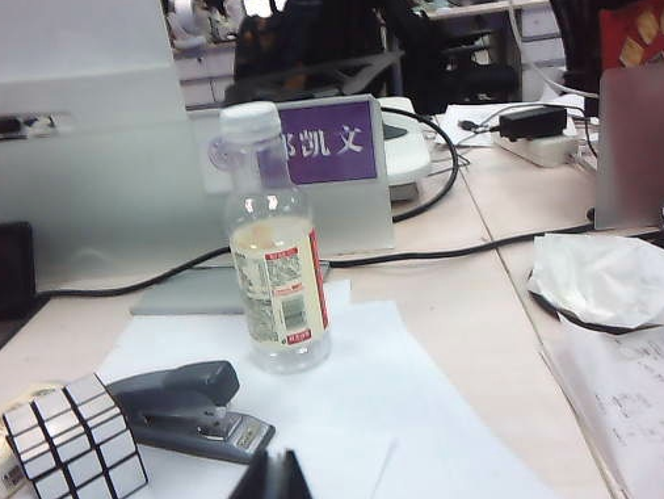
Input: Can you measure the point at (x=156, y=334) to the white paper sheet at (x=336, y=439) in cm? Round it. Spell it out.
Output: twenty-three centimetres
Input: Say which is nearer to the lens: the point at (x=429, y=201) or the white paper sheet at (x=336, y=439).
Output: the white paper sheet at (x=336, y=439)
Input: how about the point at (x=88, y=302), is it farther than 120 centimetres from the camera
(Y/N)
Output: N
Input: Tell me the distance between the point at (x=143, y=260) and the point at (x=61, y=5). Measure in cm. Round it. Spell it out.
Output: thirty-one centimetres
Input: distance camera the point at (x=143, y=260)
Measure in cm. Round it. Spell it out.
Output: sixty-seven centimetres
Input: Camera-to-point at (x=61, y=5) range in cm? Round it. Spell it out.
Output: sixty-nine centimetres
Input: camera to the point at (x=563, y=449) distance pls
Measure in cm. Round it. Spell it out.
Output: thirty-six centimetres
